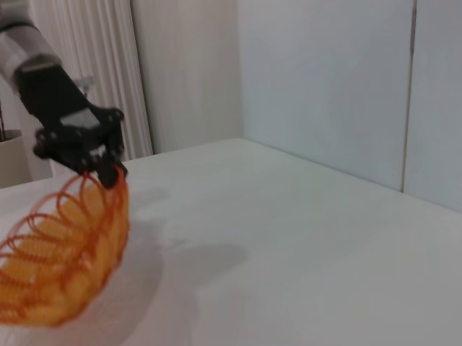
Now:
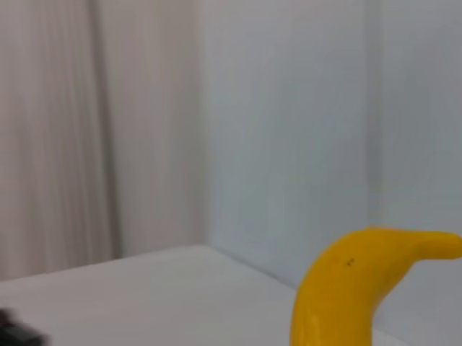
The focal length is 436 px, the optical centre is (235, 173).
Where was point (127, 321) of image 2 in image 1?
[171, 199]
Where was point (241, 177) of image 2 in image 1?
[266, 68]
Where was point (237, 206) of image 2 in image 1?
[263, 98]
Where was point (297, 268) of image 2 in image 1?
[324, 149]
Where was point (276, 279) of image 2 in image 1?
[304, 161]
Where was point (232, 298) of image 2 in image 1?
[263, 178]
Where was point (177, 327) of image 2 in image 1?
[216, 202]
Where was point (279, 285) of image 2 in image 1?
[306, 166]
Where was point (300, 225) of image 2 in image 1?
[326, 108]
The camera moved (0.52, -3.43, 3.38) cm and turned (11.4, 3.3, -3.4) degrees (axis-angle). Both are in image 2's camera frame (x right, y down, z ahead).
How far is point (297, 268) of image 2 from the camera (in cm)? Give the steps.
In image 1: (324, 149)
Lens distortion: small
Without the rotation = (324, 149) rotated by (-11.4, -3.3, 3.4) degrees = (297, 241)
Shift in y = 241 − 268 = -27 px
Pixels from centre = 241 − 173 = 68 px
Depth = (focal length × move down − pixels from centre × move ahead) / shift = (436 × (-3.43) − 68 × 3.38) / (-27) = (-1495.48 − 229.84) / (-27) = -1725.32 / (-27) = 63.9 cm
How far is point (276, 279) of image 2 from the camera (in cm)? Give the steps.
In image 1: (304, 161)
Lens distortion: small
Without the rotation = (304, 161) rotated by (-11.4, -3.3, 3.4) degrees = (277, 252)
Shift in y = 252 − 279 = -27 px
Pixels from centre = 252 − 173 = 79 px
Depth = (focal length × move down − pixels from centre × move ahead) / shift = (436 × (-3.43) − 79 × 3.38) / (-27) = (-1495.48 − 267.02) / (-27) = -1762.5 / (-27) = 65.3 cm
